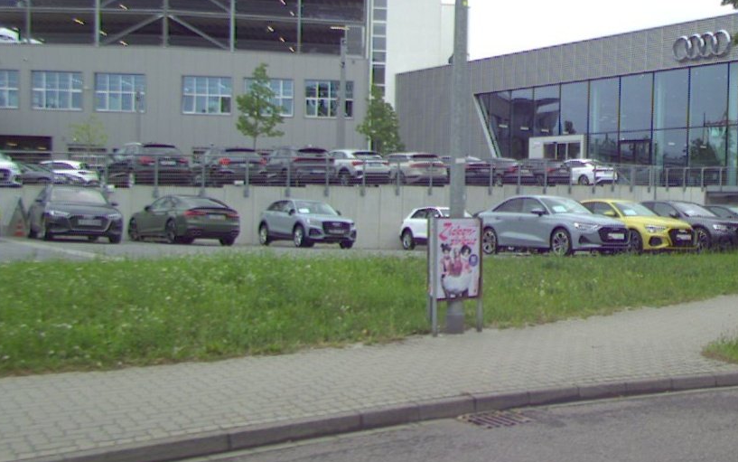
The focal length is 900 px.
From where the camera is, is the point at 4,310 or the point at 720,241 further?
the point at 720,241

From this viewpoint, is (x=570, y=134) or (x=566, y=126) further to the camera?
(x=566, y=126)

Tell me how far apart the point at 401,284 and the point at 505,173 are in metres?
28.2

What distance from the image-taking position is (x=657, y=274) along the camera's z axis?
599 inches

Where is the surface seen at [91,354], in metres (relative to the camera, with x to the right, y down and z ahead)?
(-2.34, 1.03, 8.24)

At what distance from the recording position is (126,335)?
8632 millimetres

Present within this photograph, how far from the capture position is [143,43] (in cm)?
7743

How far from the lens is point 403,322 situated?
1011 centimetres

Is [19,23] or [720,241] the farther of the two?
[19,23]

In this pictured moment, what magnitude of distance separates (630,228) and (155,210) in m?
14.0

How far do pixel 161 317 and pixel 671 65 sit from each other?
4566 cm

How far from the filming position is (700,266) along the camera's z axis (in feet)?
55.5

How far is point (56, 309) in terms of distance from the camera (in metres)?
9.05

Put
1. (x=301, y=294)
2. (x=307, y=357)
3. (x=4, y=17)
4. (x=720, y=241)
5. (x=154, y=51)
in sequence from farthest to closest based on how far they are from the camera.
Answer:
1. (x=4, y=17)
2. (x=154, y=51)
3. (x=720, y=241)
4. (x=301, y=294)
5. (x=307, y=357)

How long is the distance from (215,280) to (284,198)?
1925 cm

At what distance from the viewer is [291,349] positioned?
891 cm

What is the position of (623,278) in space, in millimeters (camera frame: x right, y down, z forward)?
(4167, 742, 14242)

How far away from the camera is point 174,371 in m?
7.95

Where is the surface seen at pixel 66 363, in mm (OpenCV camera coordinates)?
(-2501, 1071, 8102)

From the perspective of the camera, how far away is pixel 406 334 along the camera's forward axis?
971 centimetres

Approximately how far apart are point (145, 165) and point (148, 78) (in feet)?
163

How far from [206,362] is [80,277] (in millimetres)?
2730

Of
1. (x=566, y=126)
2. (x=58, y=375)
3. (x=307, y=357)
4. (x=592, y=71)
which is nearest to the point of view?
(x=58, y=375)
